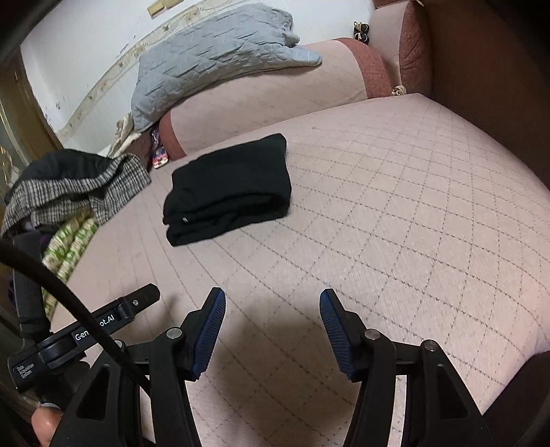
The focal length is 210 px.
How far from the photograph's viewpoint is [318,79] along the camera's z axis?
0.433 metres

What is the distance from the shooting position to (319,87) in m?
0.447

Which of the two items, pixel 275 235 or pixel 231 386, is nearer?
pixel 231 386

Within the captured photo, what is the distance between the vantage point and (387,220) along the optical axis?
0.209 meters

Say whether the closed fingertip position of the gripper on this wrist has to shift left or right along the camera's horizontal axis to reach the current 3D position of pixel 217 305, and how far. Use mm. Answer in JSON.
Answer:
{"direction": "left", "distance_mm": 28}

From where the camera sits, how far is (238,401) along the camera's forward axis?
13.9 centimetres

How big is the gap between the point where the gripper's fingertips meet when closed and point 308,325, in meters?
0.067

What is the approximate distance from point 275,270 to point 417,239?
0.511 ft

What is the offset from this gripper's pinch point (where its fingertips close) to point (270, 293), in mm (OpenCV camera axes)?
(-2, 22, 76)

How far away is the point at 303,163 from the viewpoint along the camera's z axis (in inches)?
13.31

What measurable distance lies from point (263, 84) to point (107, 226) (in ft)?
2.038

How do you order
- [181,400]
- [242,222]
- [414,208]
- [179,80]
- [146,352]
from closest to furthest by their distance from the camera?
[181,400], [146,352], [414,208], [242,222], [179,80]

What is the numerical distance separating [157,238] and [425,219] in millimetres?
410

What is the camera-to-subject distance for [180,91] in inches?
19.59

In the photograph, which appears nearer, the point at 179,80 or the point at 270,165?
the point at 270,165

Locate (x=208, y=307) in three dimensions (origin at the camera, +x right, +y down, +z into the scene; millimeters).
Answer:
(-30, 35, 94)

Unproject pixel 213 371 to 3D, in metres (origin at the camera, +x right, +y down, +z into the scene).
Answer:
(-0.055, 0.129, 0.165)

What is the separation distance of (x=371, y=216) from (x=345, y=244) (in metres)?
0.049

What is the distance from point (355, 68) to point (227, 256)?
1.844 feet

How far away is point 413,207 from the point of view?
8.13 inches

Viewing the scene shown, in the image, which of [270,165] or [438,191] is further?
[270,165]

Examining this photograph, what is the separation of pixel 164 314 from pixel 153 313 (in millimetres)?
22

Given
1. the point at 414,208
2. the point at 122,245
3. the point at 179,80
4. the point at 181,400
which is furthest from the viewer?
the point at 179,80

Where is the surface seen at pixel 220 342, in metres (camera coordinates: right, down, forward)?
(-0.050, 0.106, 0.186)

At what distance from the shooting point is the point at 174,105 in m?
0.547

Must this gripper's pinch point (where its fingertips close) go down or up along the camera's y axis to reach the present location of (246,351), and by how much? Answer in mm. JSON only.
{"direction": "down", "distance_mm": 70}

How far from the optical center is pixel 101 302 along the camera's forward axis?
0.947ft
